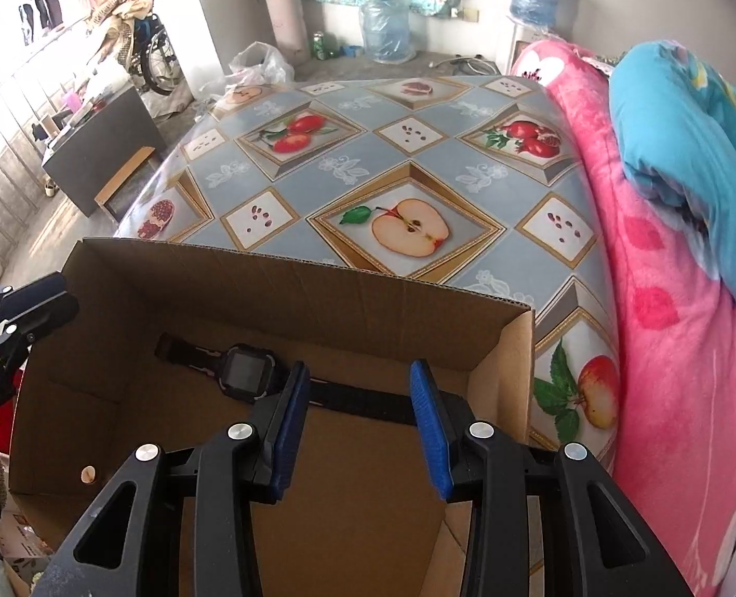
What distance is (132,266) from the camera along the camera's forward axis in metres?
0.188

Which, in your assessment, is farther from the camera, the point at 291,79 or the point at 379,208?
the point at 291,79

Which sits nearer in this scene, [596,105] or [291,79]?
[596,105]

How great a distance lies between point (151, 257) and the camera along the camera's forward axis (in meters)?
0.168

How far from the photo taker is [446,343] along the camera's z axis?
17.6cm

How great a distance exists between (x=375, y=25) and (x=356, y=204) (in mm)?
1652

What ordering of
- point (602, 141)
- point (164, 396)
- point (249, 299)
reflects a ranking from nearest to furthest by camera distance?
1. point (249, 299)
2. point (164, 396)
3. point (602, 141)

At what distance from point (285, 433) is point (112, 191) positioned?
4.096 ft

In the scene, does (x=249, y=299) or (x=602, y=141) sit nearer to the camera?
(x=249, y=299)

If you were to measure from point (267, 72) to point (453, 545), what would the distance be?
1.779m

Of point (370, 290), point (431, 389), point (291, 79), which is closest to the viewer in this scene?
point (431, 389)

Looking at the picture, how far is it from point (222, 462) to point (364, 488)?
156mm

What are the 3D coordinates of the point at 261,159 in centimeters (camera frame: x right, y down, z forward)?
(-12.9, -16.9, 34.5)

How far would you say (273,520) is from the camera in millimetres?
178

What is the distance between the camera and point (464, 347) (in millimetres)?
174

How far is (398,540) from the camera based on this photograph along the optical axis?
169mm

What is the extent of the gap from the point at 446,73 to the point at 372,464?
177.7 cm

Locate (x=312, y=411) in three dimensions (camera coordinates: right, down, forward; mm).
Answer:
(-39, 80, 214)

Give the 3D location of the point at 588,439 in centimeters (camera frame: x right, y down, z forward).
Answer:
(15.8, 10.2, 17.2)

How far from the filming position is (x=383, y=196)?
301 millimetres

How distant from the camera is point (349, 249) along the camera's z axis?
275mm

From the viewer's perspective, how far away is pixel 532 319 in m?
0.118

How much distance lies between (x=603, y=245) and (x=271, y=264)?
0.986 ft
